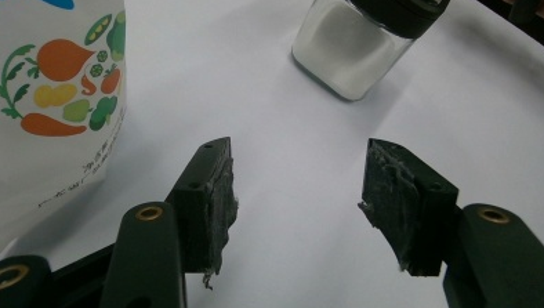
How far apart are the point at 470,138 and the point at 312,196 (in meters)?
0.183

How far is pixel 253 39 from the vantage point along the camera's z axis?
24.0cm

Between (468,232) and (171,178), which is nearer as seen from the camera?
(468,232)

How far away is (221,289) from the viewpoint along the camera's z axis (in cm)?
13.5

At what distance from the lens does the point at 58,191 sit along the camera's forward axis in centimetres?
11.6

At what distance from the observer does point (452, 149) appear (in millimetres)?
251

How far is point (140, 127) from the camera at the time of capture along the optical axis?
0.166m

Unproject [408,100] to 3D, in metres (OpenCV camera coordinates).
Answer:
(0.121, -0.048, 0.268)

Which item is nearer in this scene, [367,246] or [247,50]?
[367,246]

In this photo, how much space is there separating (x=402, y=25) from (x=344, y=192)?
0.107 m

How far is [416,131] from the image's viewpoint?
247mm

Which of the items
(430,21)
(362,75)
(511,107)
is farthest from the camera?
(511,107)

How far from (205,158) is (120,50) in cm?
5.5

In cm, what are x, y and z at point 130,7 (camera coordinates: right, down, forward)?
(-10.2, -10.5, 21.3)

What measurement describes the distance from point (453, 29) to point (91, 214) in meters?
0.443

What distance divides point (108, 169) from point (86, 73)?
6.4cm

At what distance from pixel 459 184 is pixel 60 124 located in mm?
254

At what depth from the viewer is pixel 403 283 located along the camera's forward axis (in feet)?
0.549

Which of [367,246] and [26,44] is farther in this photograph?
[367,246]

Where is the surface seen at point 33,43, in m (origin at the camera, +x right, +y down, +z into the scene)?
(-0.064, -0.030, 0.079)

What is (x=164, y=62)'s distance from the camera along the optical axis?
197 millimetres

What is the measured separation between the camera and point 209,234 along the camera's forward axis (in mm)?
76

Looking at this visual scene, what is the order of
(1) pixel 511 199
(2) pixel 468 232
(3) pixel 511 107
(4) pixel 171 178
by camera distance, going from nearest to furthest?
(2) pixel 468 232 < (4) pixel 171 178 < (1) pixel 511 199 < (3) pixel 511 107
